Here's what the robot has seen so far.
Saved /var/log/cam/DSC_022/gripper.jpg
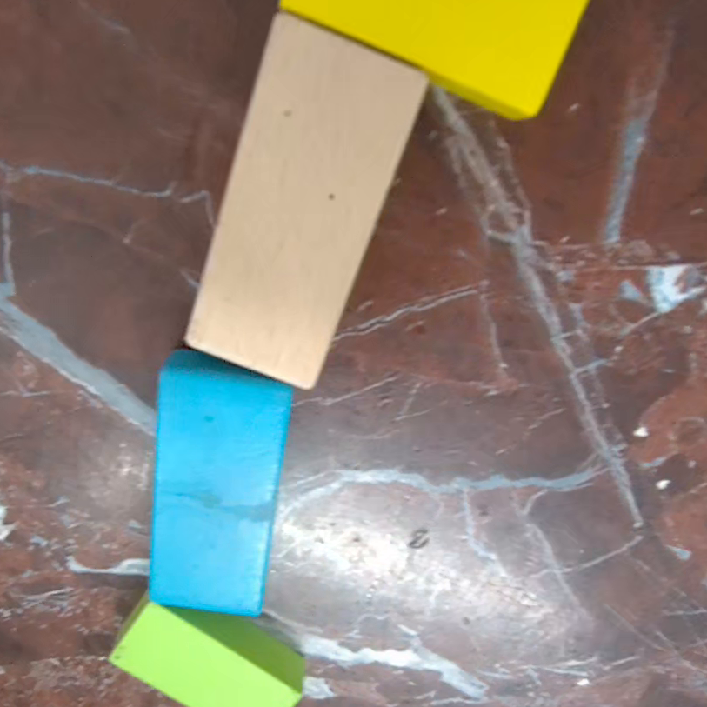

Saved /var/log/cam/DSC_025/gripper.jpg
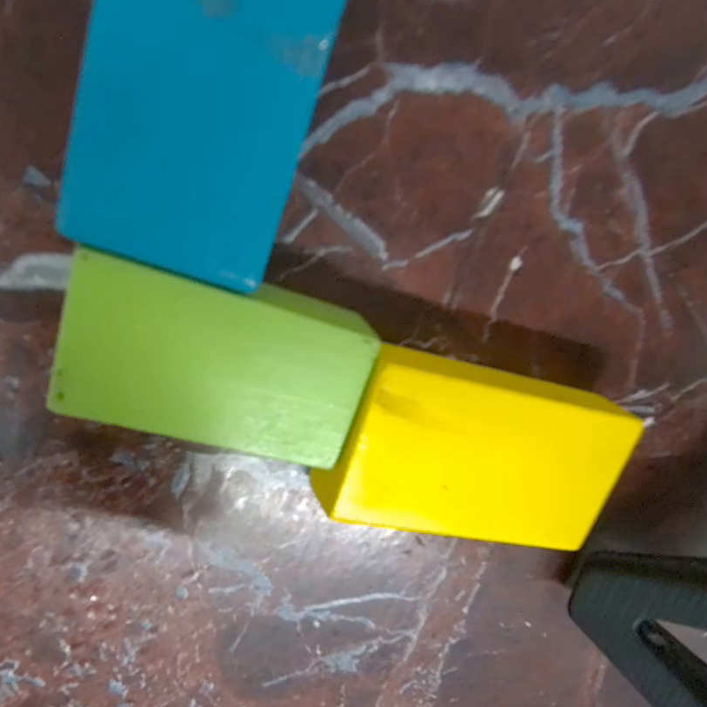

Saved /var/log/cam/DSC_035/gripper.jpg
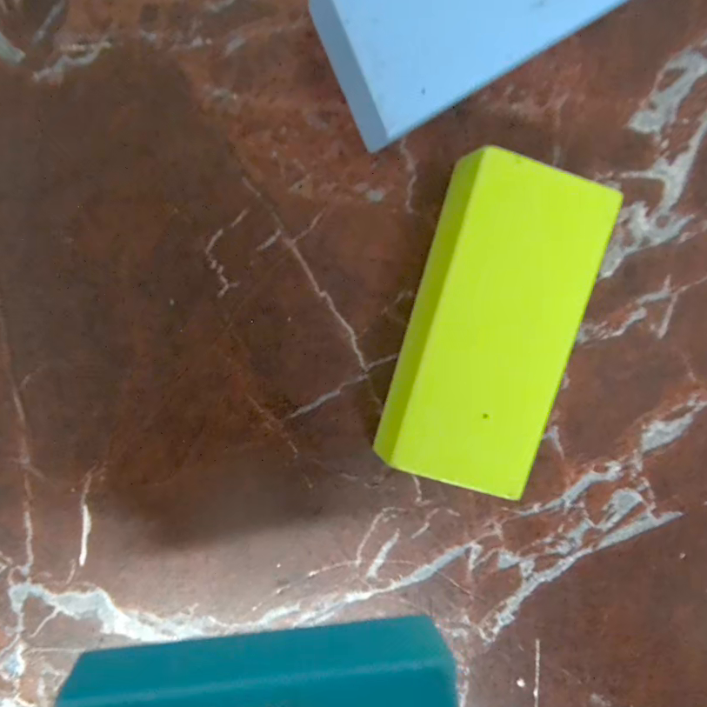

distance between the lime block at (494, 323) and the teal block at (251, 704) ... 3.2in.
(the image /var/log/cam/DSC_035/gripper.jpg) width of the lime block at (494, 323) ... 1.3in.
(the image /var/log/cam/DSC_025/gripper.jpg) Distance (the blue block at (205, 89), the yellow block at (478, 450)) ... 2.9in.
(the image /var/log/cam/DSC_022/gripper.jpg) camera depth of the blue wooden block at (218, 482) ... 5.3in.
